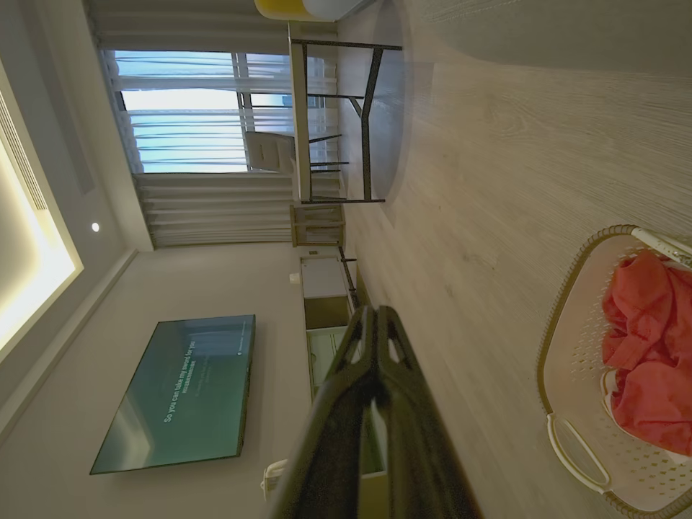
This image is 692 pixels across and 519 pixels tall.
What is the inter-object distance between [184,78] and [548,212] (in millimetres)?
4047

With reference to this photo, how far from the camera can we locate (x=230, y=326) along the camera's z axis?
3039mm

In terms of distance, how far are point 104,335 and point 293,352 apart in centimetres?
165.9

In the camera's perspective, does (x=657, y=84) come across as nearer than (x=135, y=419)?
Yes

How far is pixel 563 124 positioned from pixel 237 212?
4.089m

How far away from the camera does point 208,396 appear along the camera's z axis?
2426 mm

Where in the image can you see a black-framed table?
(362,156)

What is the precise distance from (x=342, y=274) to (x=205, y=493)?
158.8 centimetres

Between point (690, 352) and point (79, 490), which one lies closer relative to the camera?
point (690, 352)

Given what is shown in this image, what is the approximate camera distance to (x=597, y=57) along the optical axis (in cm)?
25.3

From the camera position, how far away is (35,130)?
3.065 meters

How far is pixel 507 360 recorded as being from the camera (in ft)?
2.729

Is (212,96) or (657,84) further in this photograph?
(212,96)

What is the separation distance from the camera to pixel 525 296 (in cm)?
74.0

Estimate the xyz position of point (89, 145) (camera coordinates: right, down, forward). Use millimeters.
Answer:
(-2590, -1152, 3735)

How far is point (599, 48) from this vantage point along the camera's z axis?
0.775 feet

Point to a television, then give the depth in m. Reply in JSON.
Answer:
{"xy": [184, 393], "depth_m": 2.452}

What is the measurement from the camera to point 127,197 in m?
4.042

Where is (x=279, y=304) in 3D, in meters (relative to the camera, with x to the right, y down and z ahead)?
(-0.630, 0.433, 3.439)
